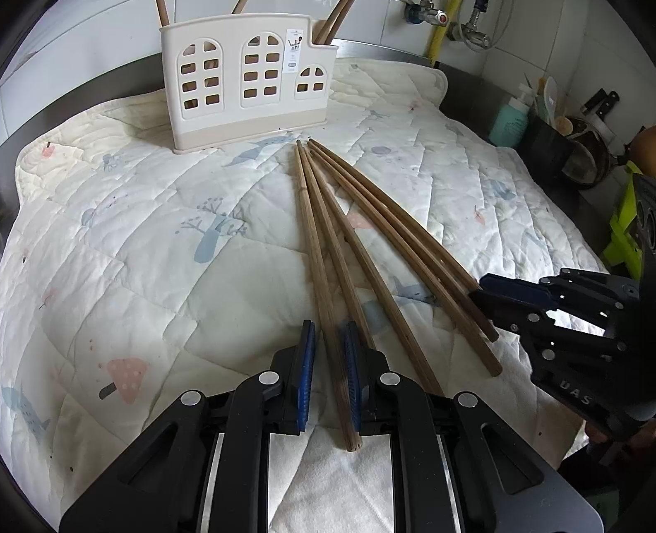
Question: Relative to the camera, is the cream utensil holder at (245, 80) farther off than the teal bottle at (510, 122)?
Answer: Nope

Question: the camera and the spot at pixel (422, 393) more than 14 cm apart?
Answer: Nope

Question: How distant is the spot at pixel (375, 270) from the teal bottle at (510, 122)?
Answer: About 48.0 cm

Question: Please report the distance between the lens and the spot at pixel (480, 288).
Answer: About 14.6 cm

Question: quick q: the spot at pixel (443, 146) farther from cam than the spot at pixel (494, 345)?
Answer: Yep

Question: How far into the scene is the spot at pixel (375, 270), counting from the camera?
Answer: About 14.8 cm

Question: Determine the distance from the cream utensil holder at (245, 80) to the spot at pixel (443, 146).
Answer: About 26.2 cm

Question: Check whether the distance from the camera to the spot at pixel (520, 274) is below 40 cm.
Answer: Yep

